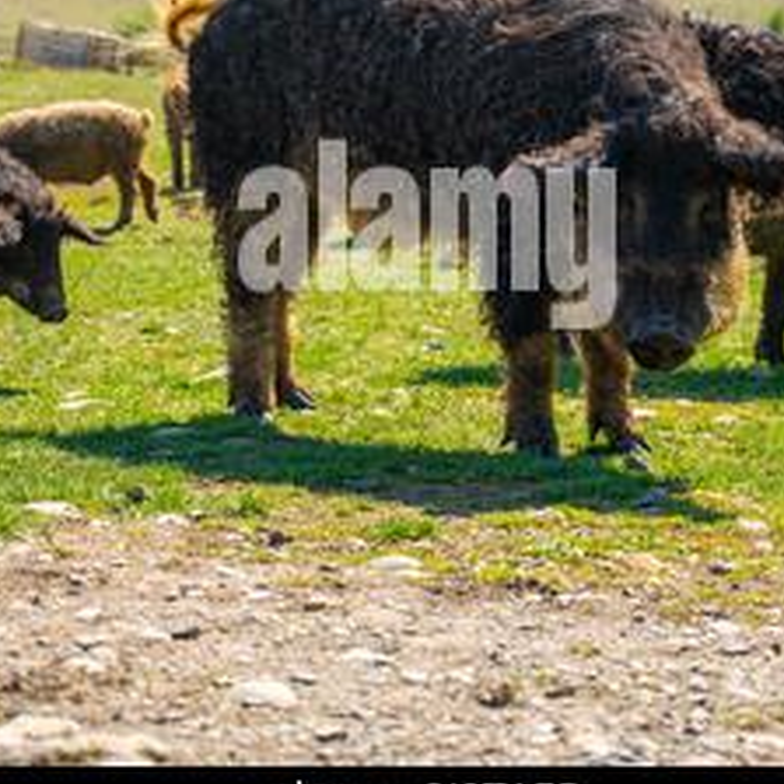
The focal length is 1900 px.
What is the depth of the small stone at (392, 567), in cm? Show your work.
Edges: (369, 564), (422, 567)
Actual size: about 21.4 cm
Size in pixels = sqrt((422 - 369)^2 + (567 - 564)^2) = 53 px
Depth = focal length * actual size / size in pixels = 1900 * 21.4 / 53 = 767.2 cm
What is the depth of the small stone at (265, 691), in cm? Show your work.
Edges: (233, 693), (296, 693)
Actual size: about 19.3 cm
Size in pixels = 296 - 233 = 63 px
Depth = focal length * actual size / size in pixels = 1900 * 19.3 / 63 = 582.1 cm
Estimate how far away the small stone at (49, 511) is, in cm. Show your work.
Edges: (23, 508), (81, 512)
Actual size: about 26.4 cm
Size in pixels = sqrt((81 - 23)^2 + (512 - 508)^2) = 58 px
Depth = focal length * actual size / size in pixels = 1900 * 26.4 / 58 = 864.8 cm
